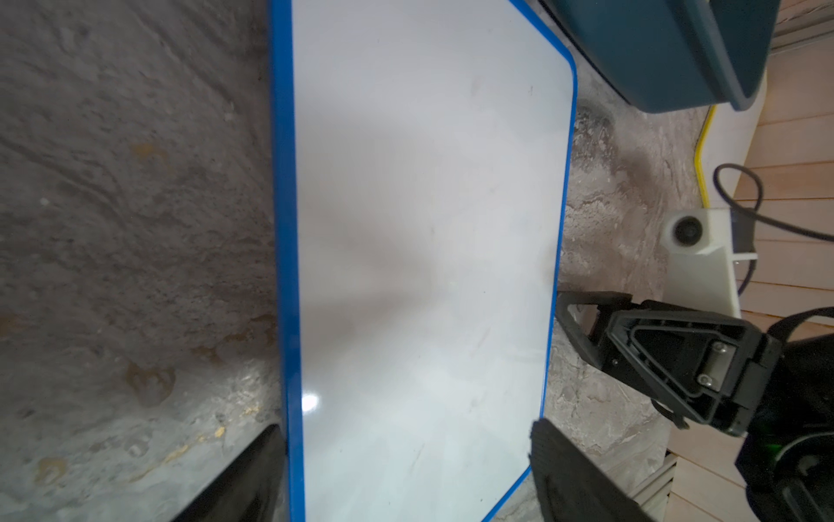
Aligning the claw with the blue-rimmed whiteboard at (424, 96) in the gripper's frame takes 0.6 centimetres right and 9.3 centimetres up.
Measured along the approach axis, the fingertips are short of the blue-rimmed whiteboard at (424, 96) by 8.6 centimetres.
